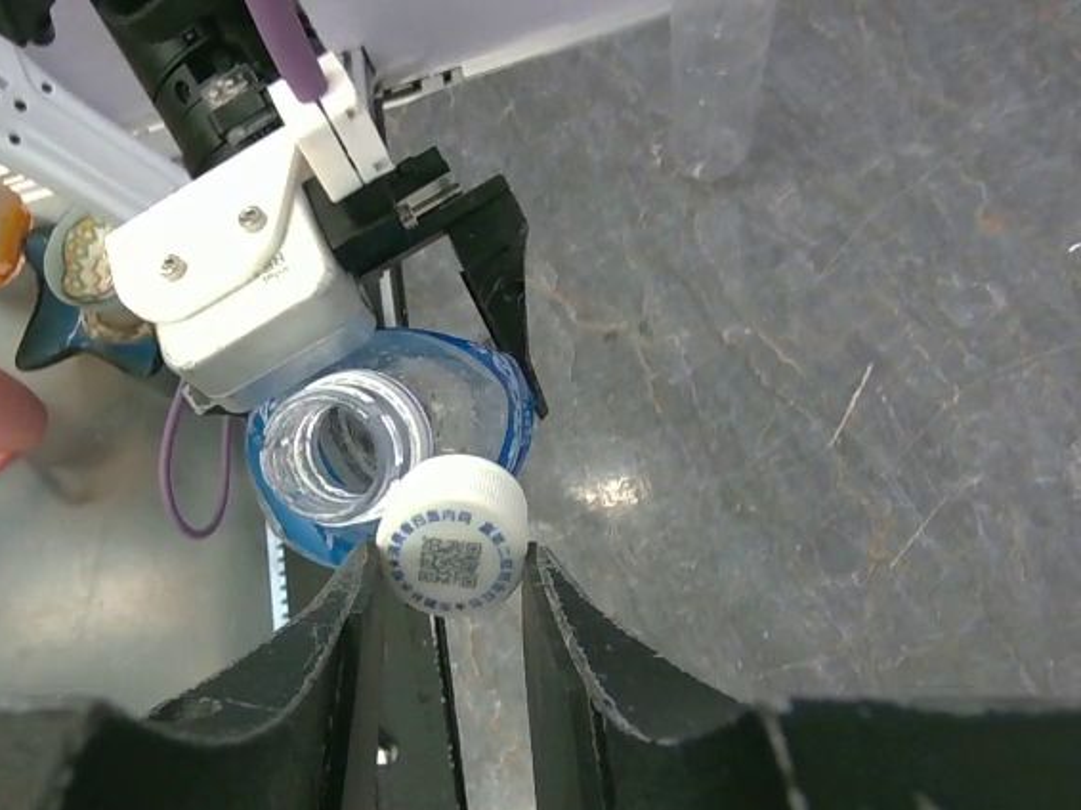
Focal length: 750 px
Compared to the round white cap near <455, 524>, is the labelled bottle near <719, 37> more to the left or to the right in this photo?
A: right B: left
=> A
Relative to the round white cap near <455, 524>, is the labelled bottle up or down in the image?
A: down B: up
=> B
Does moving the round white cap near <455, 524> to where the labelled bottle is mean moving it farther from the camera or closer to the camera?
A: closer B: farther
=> B
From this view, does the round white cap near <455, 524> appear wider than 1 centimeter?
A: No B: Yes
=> B
